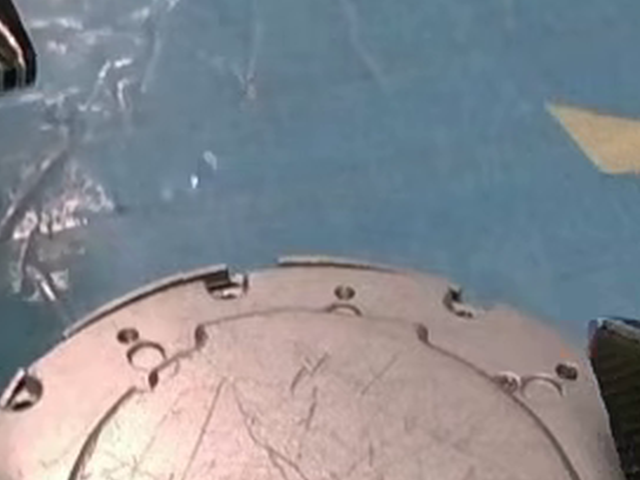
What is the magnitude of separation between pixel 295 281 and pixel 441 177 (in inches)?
4.20

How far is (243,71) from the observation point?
0.814ft

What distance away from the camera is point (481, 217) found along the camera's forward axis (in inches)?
8.23

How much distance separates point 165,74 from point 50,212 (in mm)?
59

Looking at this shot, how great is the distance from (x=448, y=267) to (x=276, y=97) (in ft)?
0.231

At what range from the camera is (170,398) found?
0.316ft

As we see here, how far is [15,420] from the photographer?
0.333ft

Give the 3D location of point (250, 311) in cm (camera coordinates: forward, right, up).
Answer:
(11.4, -0.9, -0.9)

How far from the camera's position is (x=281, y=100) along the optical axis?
0.785 feet

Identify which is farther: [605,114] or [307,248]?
[605,114]

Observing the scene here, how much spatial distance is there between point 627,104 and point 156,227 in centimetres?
12.0

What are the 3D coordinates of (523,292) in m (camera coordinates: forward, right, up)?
(0.194, 0.040, -0.011)

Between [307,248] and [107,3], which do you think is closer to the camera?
[307,248]

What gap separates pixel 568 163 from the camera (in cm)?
22.3

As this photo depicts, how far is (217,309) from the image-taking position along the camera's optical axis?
4.51 inches

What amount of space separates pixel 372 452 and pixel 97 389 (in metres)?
0.033

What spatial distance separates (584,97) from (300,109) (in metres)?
0.070

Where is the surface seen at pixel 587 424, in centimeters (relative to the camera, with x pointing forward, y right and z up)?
(10.7, 2.9, -2.0)

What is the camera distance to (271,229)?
0.672ft

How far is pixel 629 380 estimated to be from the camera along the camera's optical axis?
0.329 feet
